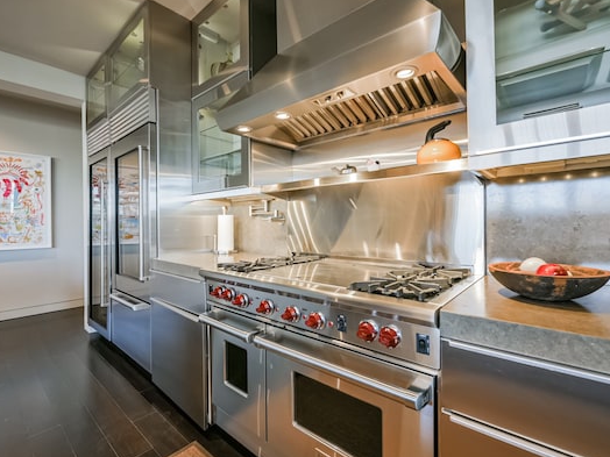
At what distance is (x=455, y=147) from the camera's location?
4.14 ft

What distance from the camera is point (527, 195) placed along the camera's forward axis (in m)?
1.22

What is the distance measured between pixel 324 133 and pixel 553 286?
4.95 feet

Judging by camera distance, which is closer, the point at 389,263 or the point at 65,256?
the point at 389,263

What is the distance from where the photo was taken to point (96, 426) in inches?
73.2

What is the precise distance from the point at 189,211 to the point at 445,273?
204 cm

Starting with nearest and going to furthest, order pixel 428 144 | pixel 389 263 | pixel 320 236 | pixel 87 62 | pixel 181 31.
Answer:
pixel 428 144 → pixel 389 263 → pixel 320 236 → pixel 181 31 → pixel 87 62

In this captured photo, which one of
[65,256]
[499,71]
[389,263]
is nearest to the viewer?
[499,71]

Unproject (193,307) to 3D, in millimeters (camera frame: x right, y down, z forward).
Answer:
(-641, 462, 1794)

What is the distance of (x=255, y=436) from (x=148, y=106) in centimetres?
234

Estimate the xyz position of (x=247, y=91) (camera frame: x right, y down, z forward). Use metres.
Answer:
(-0.31, -0.77, 1.68)

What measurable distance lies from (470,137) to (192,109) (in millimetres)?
2210

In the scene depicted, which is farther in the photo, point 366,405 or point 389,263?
point 389,263

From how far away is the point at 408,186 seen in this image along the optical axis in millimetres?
1575

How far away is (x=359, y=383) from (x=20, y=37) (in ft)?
12.9

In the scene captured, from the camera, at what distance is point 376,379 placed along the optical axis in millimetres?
964

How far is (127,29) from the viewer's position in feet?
8.67

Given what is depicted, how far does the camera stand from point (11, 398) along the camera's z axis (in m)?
2.19

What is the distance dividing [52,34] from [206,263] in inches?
103

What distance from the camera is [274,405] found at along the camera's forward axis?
133cm

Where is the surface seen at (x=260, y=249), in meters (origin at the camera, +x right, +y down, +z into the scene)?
(-0.35, 0.17, 2.45)

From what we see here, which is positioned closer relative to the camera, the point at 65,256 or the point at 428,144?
the point at 428,144

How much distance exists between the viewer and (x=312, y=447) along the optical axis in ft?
3.91
